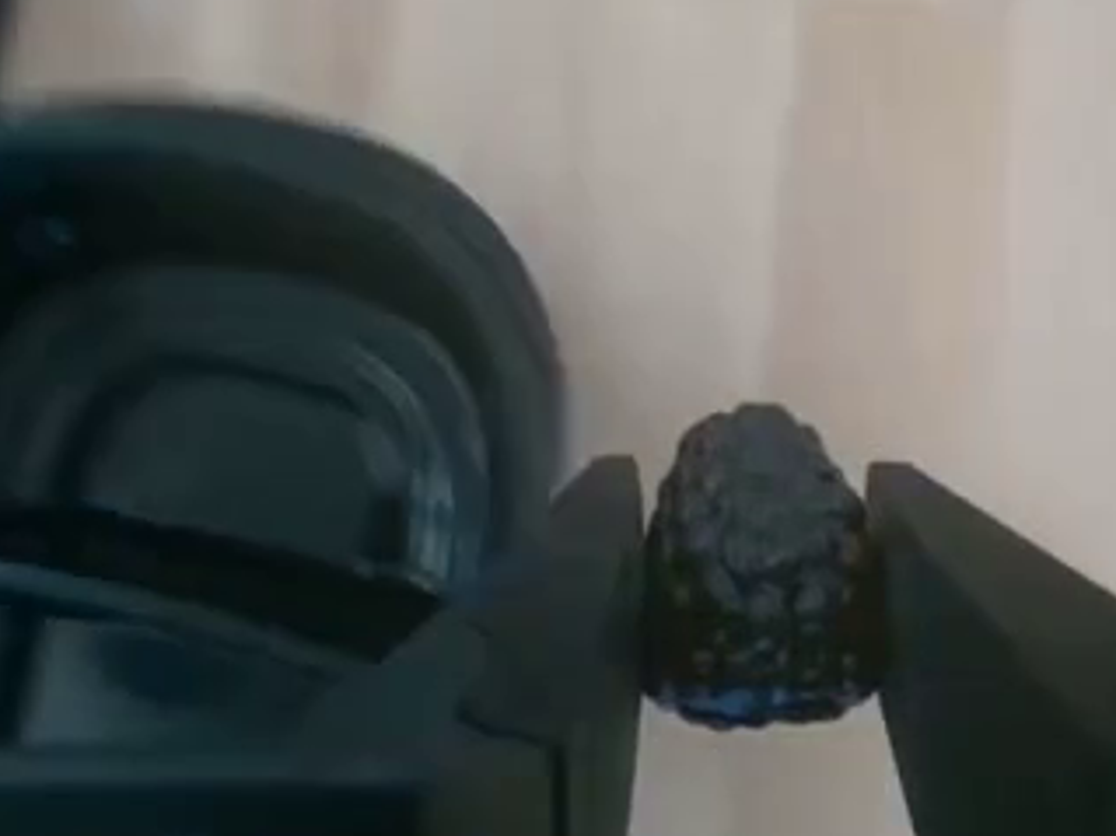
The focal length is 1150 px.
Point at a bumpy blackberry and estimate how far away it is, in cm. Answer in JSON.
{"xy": [760, 564], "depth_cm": 9.0}
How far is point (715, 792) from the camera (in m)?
0.231
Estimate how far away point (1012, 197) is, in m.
0.241
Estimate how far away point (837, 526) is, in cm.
9.3
